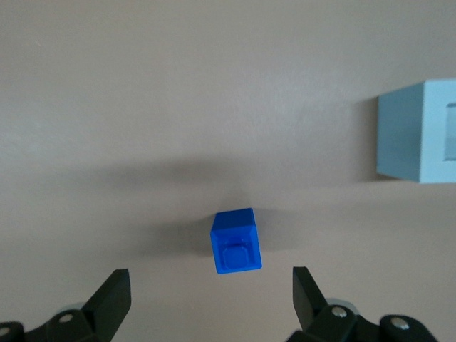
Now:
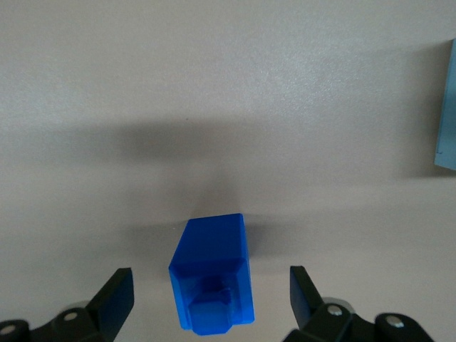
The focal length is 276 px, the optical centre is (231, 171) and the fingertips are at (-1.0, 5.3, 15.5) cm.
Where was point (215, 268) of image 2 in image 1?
[238, 231]
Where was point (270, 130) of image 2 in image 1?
[269, 153]
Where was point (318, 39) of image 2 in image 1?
[295, 96]
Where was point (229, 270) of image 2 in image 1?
[246, 232]
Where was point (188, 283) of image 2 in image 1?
[222, 240]
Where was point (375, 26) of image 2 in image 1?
[330, 88]
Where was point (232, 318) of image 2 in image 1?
[248, 263]
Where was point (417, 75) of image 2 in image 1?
[359, 117]
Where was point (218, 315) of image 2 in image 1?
[241, 257]
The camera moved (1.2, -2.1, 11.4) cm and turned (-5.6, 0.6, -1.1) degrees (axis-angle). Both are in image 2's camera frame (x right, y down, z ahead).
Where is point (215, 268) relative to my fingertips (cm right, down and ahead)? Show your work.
In image 1: (238, 231)
Lens distortion: small
Corrected for the turn = (238, 231) rotated by (5.6, -0.6, 1.1) degrees = (234, 203)
Disparity in y = 203 - 268 = -65 px
Pixels from centre = 203 - 171 = 32 px
Depth = (focal length * move down - pixels from centre * move ahead) / disparity = (276 * (-2.1) - 32 * 11.4) / (-65) = (-579.6 - 364.8) / (-65) = -944.4 / (-65) = 14.5 cm
Right of the camera = (x - centre x) * depth / focal length = (215 - 231) * 14.5 / 276 = -0.8 cm
Down from the camera = (y - centre y) * depth / focal length = (268 - 171) * 14.5 / 276 = 5.1 cm
Offset = (right, down, depth) - fingertips = (-0.8, 5.1, 14.5) - (-1.0, 5.3, 15.5) = (0.2, -0.2, -1.0) cm
Between the fingers? yes
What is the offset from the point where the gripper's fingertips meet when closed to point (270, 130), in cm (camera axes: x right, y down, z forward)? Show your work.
In image 1: (269, 153)
Lens distortion: small
Corrected for the turn = (269, 153) rotated by (5.6, -0.6, 1.1) degrees = (267, 126)
Disparity in y = 126 - 130 = -4 px, too small to triangulate
Depth by eye ~ 20.6 cm
Right of the camera = (x - centre x) * depth / focal length = (270 - 231) * 20.6 / 276 = 2.9 cm
Down from the camera = (y - centre y) * depth / focal length = (130 - 171) * 20.6 / 276 = -3.1 cm
Offset = (right, down, depth) - fingertips = (2.9, -3.1, 20.6) - (-1.0, 5.3, 15.5) = (3.9, -8.4, 5.1) cm
Between the fingers? no
